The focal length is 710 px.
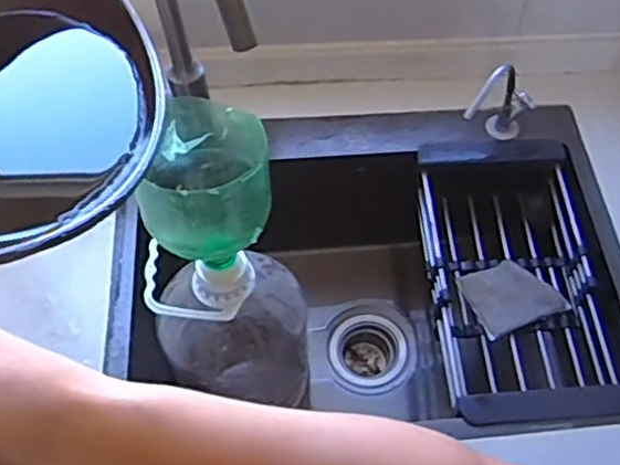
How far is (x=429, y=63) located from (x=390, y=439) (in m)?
0.678

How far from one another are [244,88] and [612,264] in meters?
0.519

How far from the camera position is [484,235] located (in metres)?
0.941

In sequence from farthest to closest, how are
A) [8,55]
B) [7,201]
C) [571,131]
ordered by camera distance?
[7,201] → [571,131] → [8,55]

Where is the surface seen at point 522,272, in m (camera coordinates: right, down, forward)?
(0.266, 0.050, 0.874)

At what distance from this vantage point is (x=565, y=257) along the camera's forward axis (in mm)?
889

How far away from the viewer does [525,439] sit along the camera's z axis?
0.705 meters

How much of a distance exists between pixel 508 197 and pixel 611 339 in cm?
24.6

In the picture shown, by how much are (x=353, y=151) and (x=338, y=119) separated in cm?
5.4

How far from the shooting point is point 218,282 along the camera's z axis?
0.664 meters

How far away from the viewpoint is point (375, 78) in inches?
37.65

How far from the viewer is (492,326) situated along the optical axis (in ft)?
2.790

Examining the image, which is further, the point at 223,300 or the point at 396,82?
the point at 396,82

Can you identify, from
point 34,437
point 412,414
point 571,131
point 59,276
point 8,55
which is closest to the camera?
point 34,437

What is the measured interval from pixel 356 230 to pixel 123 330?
687 mm

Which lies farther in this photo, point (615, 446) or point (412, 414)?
point (412, 414)

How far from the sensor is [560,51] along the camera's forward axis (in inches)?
37.64

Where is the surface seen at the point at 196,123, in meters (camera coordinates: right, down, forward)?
(-0.094, -0.091, 0.610)

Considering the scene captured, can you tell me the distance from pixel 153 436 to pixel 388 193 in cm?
109.9

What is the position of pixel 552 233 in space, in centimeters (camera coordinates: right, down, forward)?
(31.9, 0.1, 91.8)

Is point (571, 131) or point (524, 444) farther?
point (571, 131)

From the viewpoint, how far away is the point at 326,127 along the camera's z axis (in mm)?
927

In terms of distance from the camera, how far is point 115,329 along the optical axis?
2.564ft
